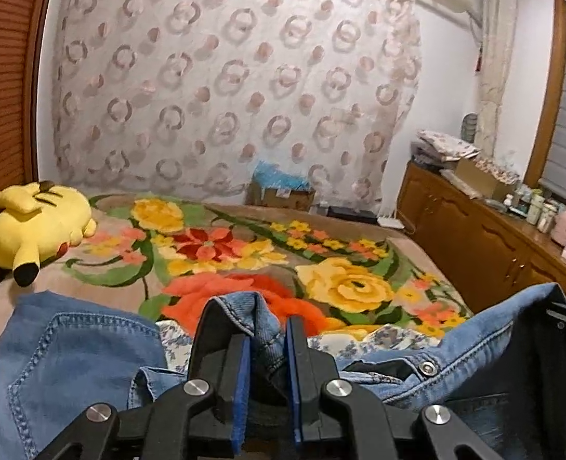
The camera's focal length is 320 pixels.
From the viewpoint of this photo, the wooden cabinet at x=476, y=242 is 58 in away.
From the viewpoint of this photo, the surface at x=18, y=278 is 19 in away.
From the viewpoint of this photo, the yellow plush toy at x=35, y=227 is 23 in away.
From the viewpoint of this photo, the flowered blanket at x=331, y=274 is 38 in away.
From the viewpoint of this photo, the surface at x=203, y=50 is 60 in away.
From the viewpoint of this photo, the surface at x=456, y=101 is 76 in away.
